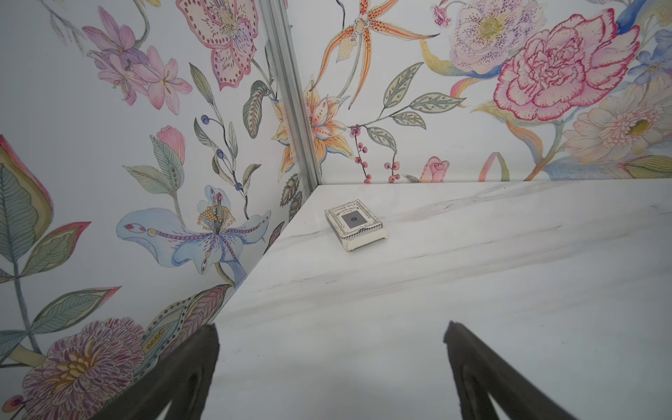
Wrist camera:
Operator: How far is the spot at pixel x=271, y=258 from me, looking through this camera? Measure in metres.
Robot: 0.348 m
Operator: How far is the spot at pixel x=289, y=365 from me, looking through this camera? Measure in metres.
Robot: 0.213 m
Operator: How far is the spot at pixel x=474, y=218 from me, looking through this camera? Measure in metres.
Robot: 0.336 m
Operator: How far is the spot at pixel x=436, y=370 from me, looking through this camera? Measure in metres.
Robot: 0.189 m
Operator: How far is the spot at pixel x=610, y=87 from me, looking through this camera? Measure in metres.
Robot: 0.337 m
Operator: How far is the spot at pixel x=231, y=359 from me, looking through this camera? Measure in metres.
Robot: 0.229 m
Operator: Work out how far the spot at pixel x=156, y=239 is from the camera's viewpoint. Measure in metres.
Robot: 0.282 m
Operator: How far is the spot at pixel x=610, y=87 to the spot at pixel x=474, y=218? Measure in metres.
Robot: 0.264 m
